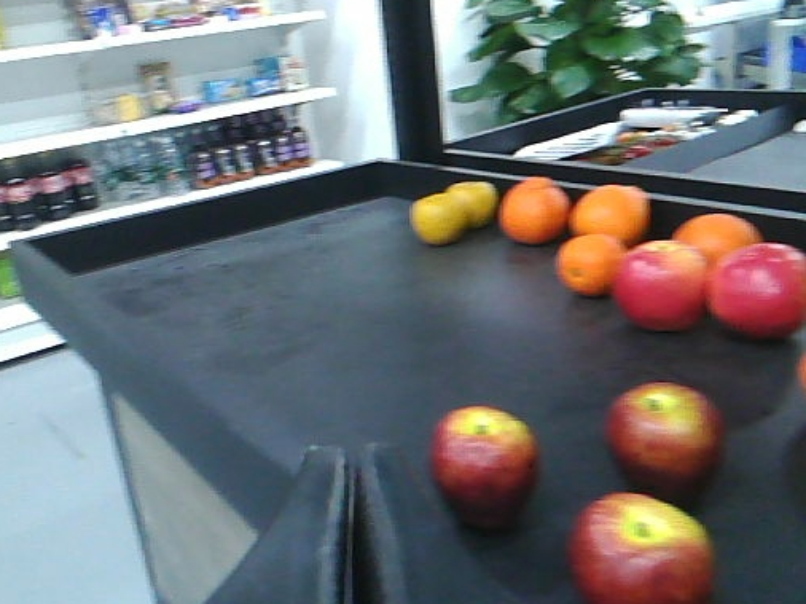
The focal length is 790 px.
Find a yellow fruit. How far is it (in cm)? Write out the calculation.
Pixel: (478, 196)
Edges: (466, 181), (492, 222)
Size in pixels = sqrt((492 - 466)^2 + (222 - 181)^2) = 49 px
Real size ≈ 7.7 cm
Distance = focal length * real size / size in pixels = 790 * 7.7 / 49 = 124.1 cm
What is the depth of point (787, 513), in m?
0.54
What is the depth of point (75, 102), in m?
3.12
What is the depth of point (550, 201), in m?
1.14
